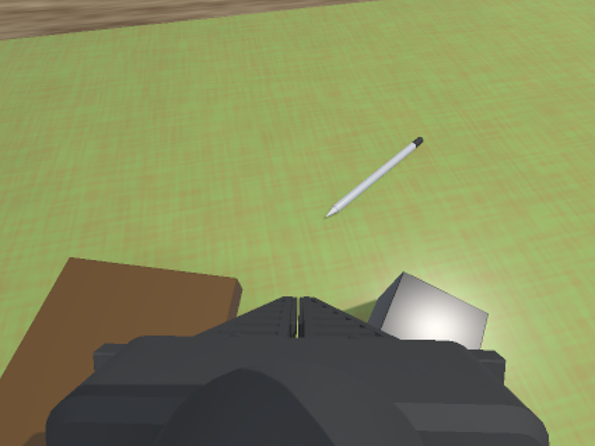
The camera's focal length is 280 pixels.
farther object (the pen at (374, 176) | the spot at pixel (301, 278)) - the pen at (374, 176)
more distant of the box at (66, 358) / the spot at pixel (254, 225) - the spot at pixel (254, 225)
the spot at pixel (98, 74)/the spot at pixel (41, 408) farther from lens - the spot at pixel (98, 74)
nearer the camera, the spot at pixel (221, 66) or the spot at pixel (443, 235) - the spot at pixel (443, 235)
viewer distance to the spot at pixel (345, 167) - 27.0 cm
